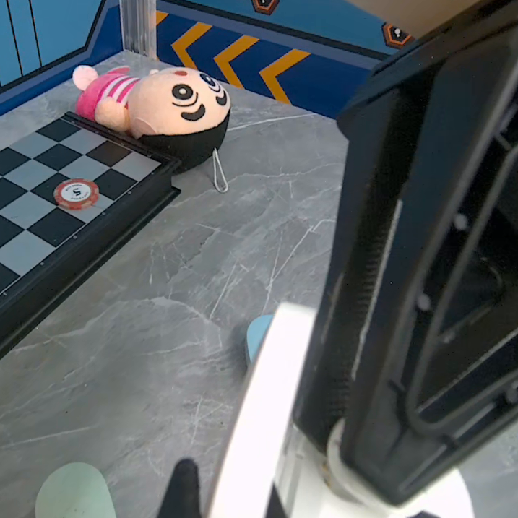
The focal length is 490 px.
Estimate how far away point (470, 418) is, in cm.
9.4
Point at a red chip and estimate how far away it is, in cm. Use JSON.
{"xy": [76, 193], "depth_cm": 44.6}
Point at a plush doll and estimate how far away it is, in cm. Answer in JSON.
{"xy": [168, 106], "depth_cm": 49.1}
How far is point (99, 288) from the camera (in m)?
0.418
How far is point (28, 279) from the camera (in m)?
0.372
